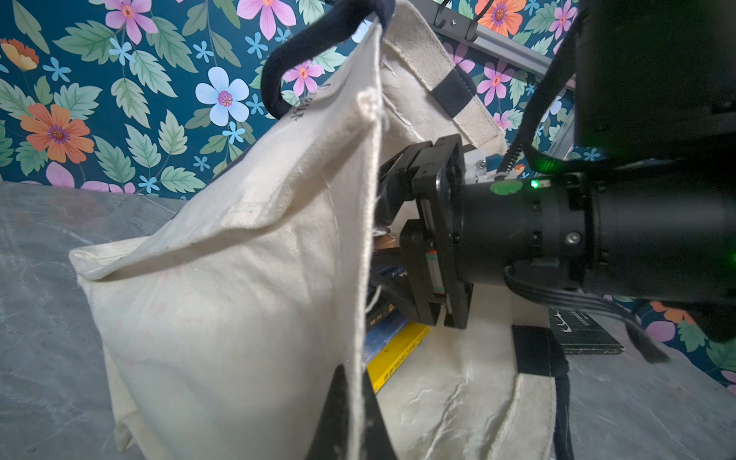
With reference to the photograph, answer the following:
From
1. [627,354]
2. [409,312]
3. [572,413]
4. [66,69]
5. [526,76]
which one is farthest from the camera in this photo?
[526,76]

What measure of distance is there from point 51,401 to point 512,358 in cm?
35.3

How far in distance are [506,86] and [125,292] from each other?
2.460 feet

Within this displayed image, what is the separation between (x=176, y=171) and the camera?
486mm

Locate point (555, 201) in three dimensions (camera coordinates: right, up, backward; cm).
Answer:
(8.8, 1.3, -11.3)

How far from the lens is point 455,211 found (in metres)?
0.14

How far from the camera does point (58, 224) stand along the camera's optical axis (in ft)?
1.16

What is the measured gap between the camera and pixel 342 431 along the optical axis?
0.208 feet

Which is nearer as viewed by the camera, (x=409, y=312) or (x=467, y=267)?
(x=467, y=267)

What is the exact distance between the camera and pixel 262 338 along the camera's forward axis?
0.383 feet

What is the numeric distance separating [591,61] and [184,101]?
1.753ft

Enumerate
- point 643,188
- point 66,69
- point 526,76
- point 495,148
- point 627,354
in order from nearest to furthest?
point 643,188 → point 495,148 → point 66,69 → point 627,354 → point 526,76

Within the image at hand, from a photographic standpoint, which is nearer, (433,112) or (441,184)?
(441,184)

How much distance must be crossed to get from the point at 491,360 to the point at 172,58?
571 millimetres

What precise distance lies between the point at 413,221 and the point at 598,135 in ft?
0.26

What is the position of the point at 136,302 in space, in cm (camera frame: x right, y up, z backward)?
(-12.1, -3.6, -14.2)

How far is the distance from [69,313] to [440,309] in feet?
1.14

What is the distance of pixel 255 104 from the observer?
0.47 m

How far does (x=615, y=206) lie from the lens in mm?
100

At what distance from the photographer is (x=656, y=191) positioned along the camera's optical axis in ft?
0.32

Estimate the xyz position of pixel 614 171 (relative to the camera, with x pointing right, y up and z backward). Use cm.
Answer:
(11.0, 2.4, -10.9)

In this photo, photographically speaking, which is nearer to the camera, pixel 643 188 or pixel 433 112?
pixel 643 188

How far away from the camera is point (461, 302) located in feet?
0.49
